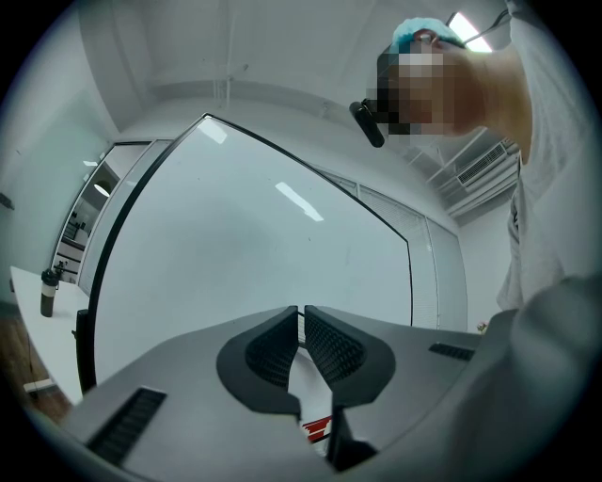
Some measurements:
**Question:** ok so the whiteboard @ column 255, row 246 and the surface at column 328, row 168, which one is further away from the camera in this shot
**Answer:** surface at column 328, row 168

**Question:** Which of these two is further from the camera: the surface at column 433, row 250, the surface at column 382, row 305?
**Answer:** surface at column 433, row 250

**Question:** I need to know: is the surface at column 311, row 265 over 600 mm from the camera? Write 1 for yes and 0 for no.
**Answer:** 0

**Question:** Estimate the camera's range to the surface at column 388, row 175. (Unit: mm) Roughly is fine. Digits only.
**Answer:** 1582

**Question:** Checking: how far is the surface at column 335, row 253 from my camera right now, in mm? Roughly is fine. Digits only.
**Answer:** 419

